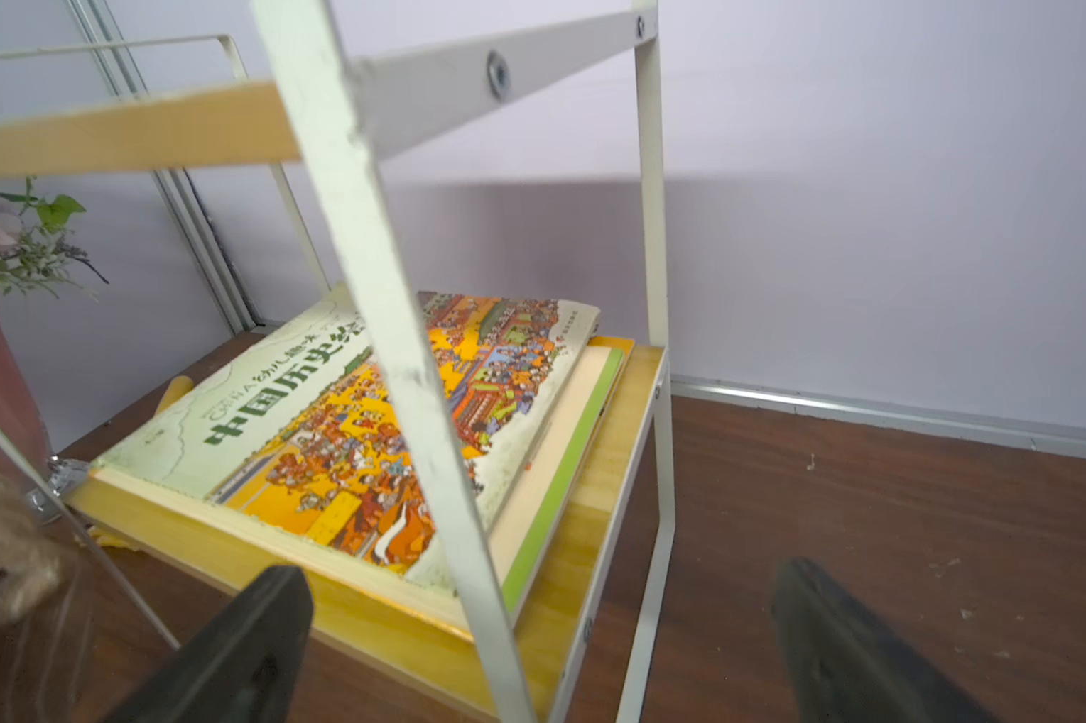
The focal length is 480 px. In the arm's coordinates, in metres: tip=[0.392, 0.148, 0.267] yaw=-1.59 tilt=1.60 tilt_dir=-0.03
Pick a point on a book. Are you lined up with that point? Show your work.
Book: pixel (273, 455)
Where the gripper would land if lowered straight down: below the image
Offset right in the image ≈ -0.139 m
Offset up in the image ≈ 0.131 m
Image right, in the arm's axes = (cos(yaw), sin(yaw)) = (cos(-1.59), sin(-1.59)) = (-0.019, -1.000)
Image up, in the arm's axes = (-sin(yaw), cos(yaw)) = (1.000, -0.019)
Move = offset right × image right + offset up × image up = -0.139 × (-0.019, -1.000) + 0.131 × (1.000, -0.019) = (0.134, 0.137) m
Target = tip + move = (0.392, 0.148) + (0.134, 0.137) = (0.526, 0.285) m
Length of the move = √(0.134² + 0.137²) = 0.192 m
Lined up (within 0.02 m)? 0.192 ≥ 0.02, so no
